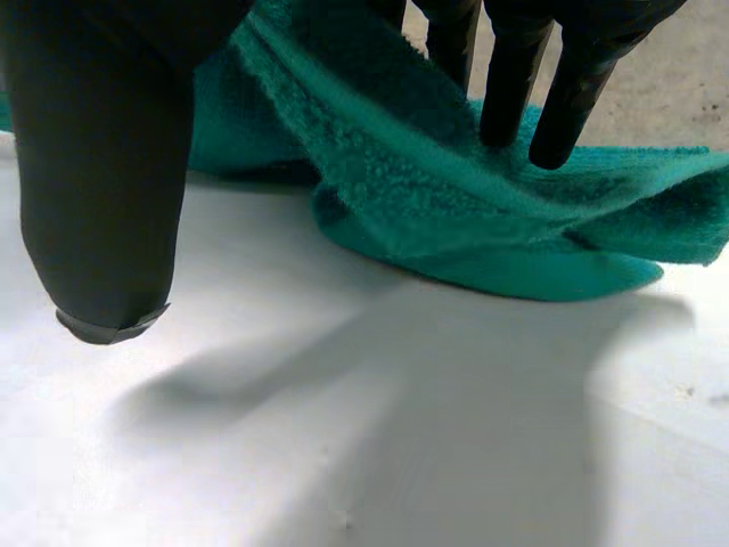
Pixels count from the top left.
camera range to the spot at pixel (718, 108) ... 50.6 centimeters
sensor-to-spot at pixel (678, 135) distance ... 53.3 centimeters
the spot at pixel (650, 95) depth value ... 53.6 centimeters
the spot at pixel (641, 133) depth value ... 55.3 centimeters
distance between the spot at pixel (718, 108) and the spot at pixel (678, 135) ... 4.3 centimeters
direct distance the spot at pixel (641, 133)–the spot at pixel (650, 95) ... 4.5 centimeters
